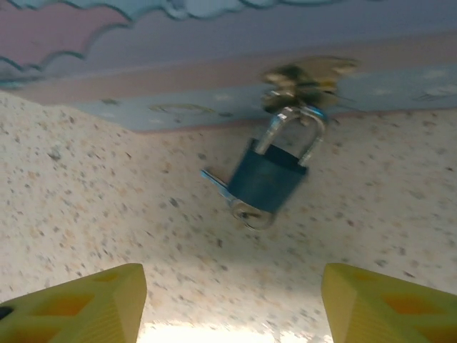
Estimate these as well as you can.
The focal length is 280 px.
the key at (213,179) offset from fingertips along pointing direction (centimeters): 5
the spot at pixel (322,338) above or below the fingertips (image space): below
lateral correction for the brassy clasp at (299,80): right
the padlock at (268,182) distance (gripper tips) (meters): 0.04
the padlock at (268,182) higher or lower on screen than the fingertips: higher
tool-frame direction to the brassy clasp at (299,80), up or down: up
